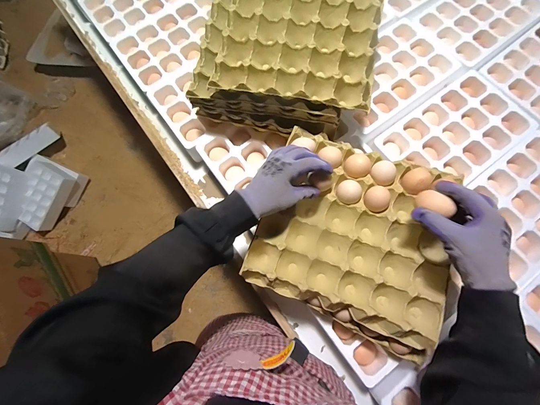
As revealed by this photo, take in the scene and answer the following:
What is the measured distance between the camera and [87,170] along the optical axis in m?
1.607

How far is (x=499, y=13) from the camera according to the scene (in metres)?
0.661

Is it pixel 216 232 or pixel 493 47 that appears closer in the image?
pixel 216 232

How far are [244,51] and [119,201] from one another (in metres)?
1.357

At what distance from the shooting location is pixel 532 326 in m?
0.465

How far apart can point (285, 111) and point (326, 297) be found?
32.2 cm

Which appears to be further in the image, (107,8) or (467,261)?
(107,8)

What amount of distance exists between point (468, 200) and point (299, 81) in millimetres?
312

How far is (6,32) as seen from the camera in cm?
194.1

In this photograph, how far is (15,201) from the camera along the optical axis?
1387 millimetres

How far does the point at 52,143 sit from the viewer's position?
1582 millimetres

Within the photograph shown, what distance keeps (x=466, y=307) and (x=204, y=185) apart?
0.520 m

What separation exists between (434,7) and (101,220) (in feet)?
5.561

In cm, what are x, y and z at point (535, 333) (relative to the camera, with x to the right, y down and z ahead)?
(45.8, 22.6, 46.3)

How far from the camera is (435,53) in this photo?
62.8 centimetres

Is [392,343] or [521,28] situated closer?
[392,343]

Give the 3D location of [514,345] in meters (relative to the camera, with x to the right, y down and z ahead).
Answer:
(0.249, 0.146, 0.273)

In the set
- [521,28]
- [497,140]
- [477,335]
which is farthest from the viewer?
[521,28]

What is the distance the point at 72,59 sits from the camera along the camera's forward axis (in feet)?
5.740

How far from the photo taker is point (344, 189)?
0.441 meters

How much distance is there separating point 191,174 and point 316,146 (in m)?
0.319

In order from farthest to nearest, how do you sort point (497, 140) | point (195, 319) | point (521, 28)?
1. point (195, 319)
2. point (521, 28)
3. point (497, 140)

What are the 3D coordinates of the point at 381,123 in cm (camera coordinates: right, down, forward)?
(23.6, -16.7, 56.9)
